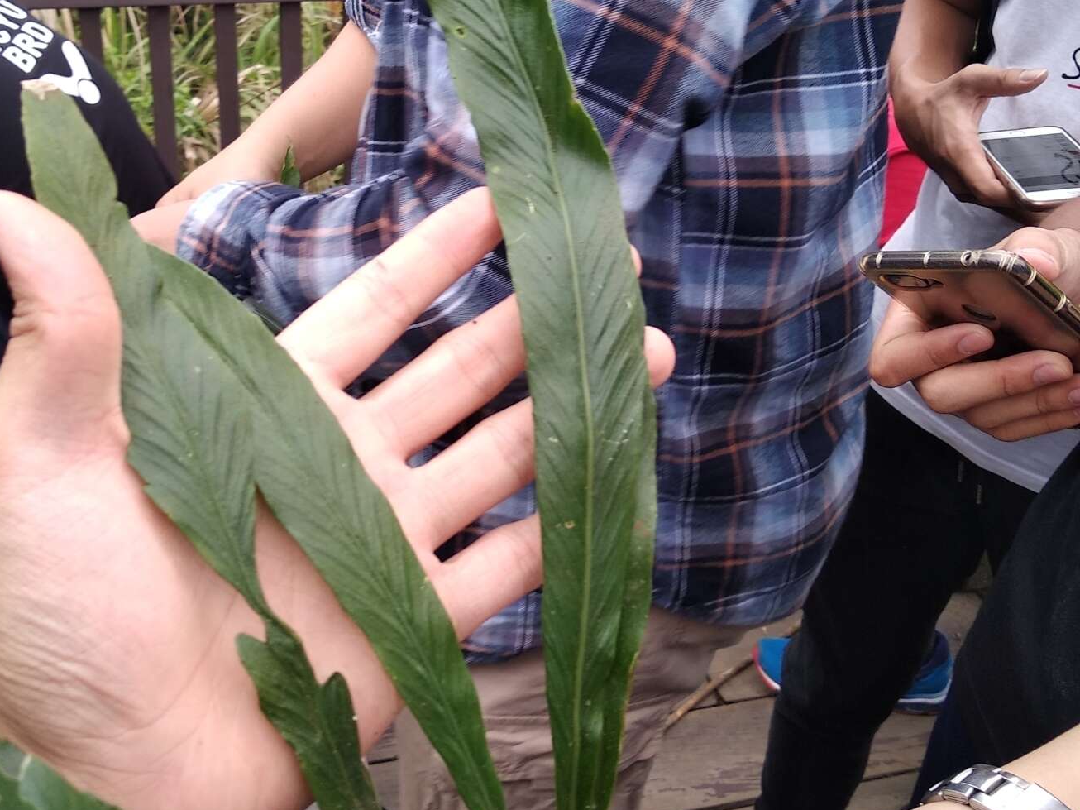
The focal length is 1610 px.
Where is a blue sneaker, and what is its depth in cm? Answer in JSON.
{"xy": [908, 702], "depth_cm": 186.1}
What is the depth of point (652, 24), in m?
0.855
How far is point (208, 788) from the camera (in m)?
0.773
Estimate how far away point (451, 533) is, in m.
0.857
